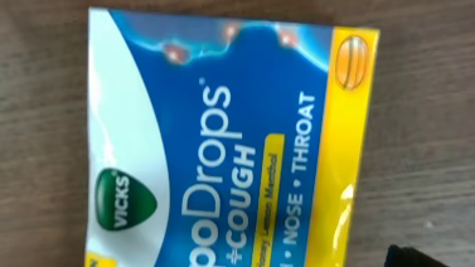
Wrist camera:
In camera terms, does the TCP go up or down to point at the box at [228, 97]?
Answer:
Up.
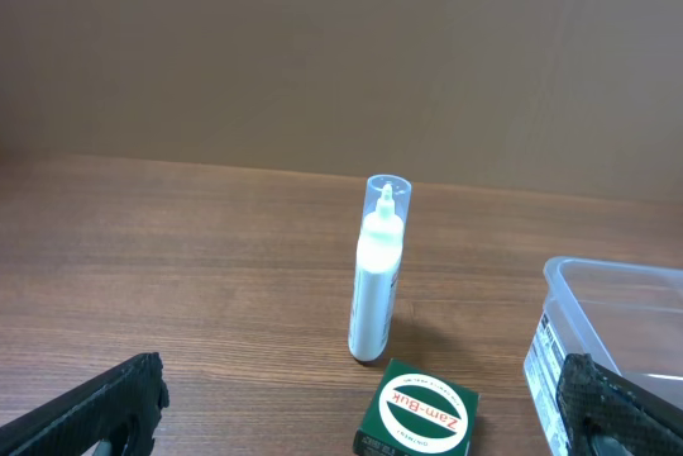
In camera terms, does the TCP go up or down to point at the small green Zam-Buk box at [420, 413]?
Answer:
Down.
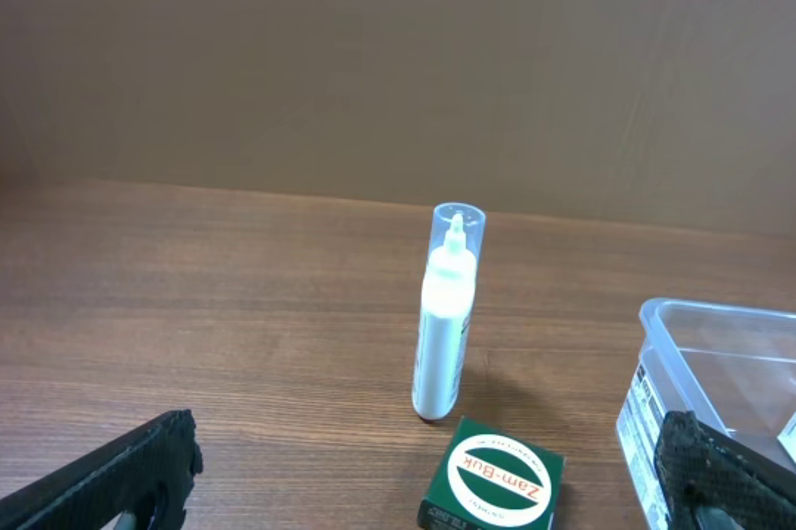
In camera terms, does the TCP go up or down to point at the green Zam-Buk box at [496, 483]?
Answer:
Down.
